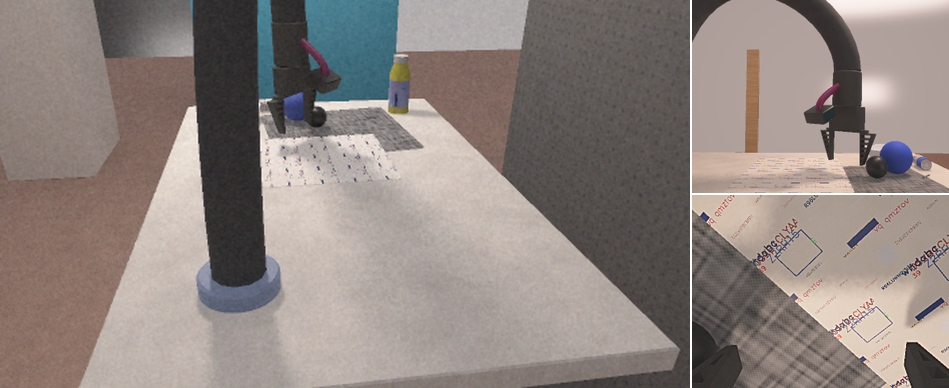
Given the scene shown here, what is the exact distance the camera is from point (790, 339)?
131 millimetres

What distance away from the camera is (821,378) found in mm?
139

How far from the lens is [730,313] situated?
0.417 feet

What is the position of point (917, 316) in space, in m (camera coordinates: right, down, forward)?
(0.050, 0.013, 0.119)

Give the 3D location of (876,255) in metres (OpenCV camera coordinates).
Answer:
(0.026, -0.017, 0.109)

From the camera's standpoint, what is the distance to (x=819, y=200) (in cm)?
10.3

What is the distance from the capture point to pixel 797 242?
110mm

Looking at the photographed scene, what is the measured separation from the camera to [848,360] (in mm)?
133

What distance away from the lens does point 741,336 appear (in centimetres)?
13.2

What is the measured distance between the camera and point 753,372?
5.55 inches

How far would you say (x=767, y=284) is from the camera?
120 mm
